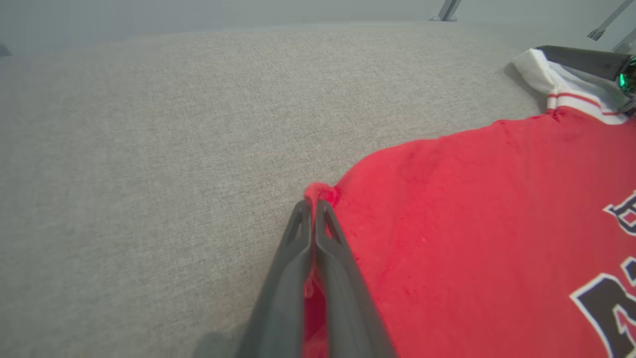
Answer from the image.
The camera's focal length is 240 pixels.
Check if the spot at pixel (283, 49) is closer to camera than the spot at pixel (78, 268). True or false?
=> False.
Straight-line distance, the spot at pixel (65, 260) to the spot at pixel (78, 268), in cm?
=> 0.7 cm.
Is the spot at pixel (276, 55) less than 9 cm from the camera? True or false?
=> False.
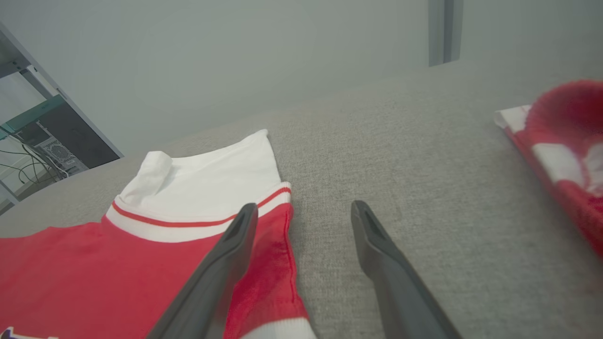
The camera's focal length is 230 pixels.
Check if the spot at pixel (103, 72) is closer to camera than the spot at pixel (190, 187). True or false?
=> False.
Straight-line distance, the spot at pixel (244, 26) to the spot at pixel (437, 120), in cm?
=> 44.4 cm.
Is the spot at pixel (276, 169) less than 30 cm from the camera? True or false?
=> True.
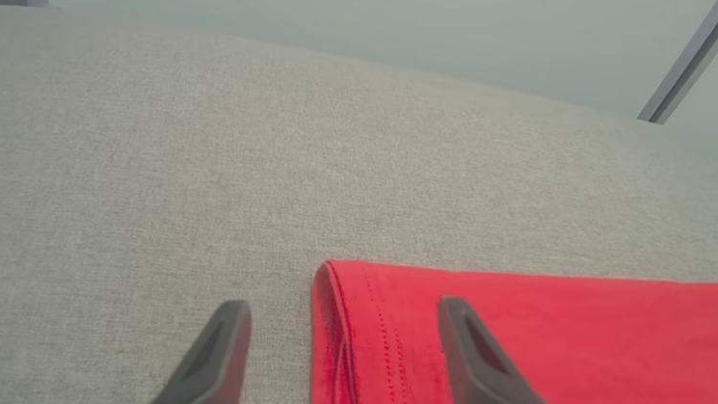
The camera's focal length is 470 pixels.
Check if the spot at pixel (405, 102) is closer to camera than the spot at pixel (298, 344). True or false?
=> False.
Straight-line distance, the spot at pixel (200, 167) to the spot at pixel (405, 102), in cm?
=> 17.9 cm.
Is the spot at pixel (690, 377) less than 30 cm from the camera? True or false?
=> True.
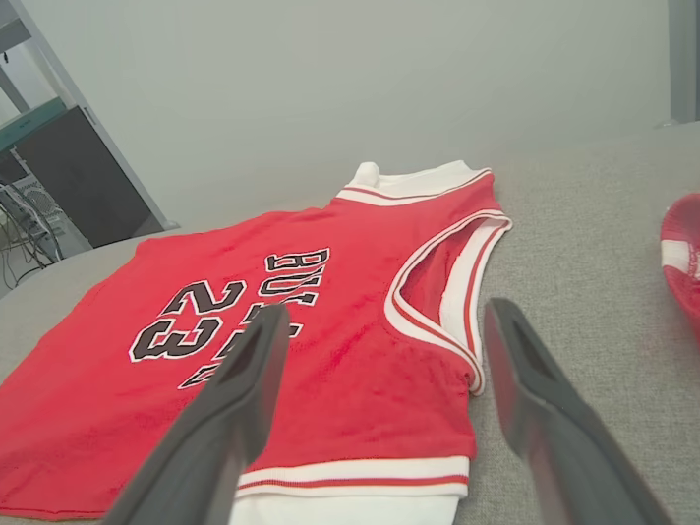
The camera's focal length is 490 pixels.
Check if the spot at pixel (624, 310) is closer to camera than the spot at pixel (473, 124). True or false?
=> True.
Straight-line distance, the spot at pixel (235, 269) to the spot at pixel (699, 263), in cm?
=> 35.0 cm.
Is the spot at pixel (235, 269) less than 20 cm from the camera? True or false?
=> False.
